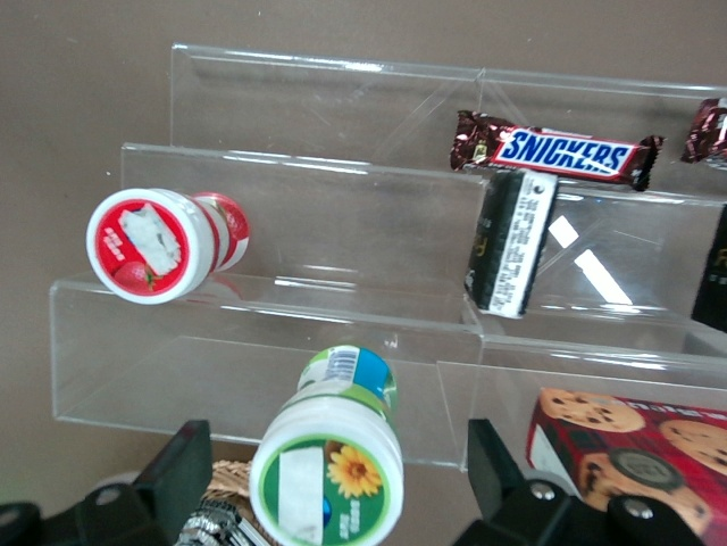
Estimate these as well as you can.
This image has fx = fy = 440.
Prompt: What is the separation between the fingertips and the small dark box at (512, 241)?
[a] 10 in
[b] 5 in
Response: b

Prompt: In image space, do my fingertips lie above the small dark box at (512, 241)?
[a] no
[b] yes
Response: a

